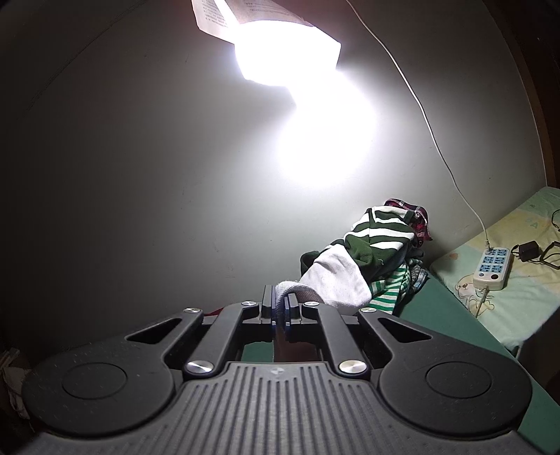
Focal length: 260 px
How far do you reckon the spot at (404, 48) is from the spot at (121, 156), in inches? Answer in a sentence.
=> The distance of the spot at (404, 48) from the spot at (121, 156) is about 38.9 inches.
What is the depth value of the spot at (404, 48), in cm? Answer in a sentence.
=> Along the camera's viewing axis, the spot at (404, 48) is 63.0 centimetres out.
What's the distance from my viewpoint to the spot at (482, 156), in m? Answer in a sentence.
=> The range from the camera to the spot at (482, 156) is 0.708 metres.
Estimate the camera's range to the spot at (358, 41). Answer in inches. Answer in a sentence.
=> Along the camera's viewing axis, the spot at (358, 41) is 24.9 inches out.
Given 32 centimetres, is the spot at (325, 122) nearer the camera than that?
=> no
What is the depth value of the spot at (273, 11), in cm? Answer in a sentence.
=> The range from the camera to the spot at (273, 11) is 31.8 centimetres.
